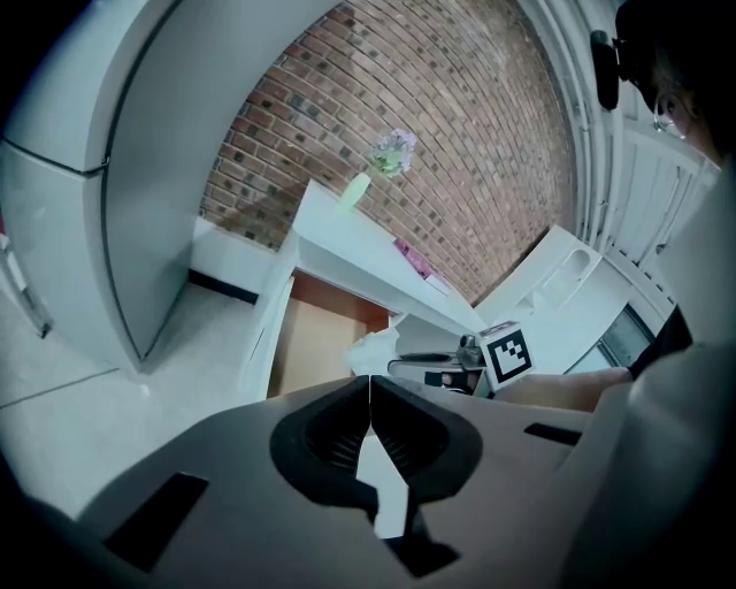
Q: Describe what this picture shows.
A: A wide-angle view from a gripper shows an open drawer in a white cabinet, with something white and crumpled by it, a person's arm at the right, and a vase of flowers on top near a brick wall.
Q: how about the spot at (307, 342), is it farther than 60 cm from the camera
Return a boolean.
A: False
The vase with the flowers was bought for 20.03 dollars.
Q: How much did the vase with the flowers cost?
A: The vase with the flowers cost 20.03 dollars.
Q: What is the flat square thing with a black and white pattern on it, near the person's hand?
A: It is a printed square marker, like those used for camera tracking.
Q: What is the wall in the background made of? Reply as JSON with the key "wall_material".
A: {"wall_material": "brick"}
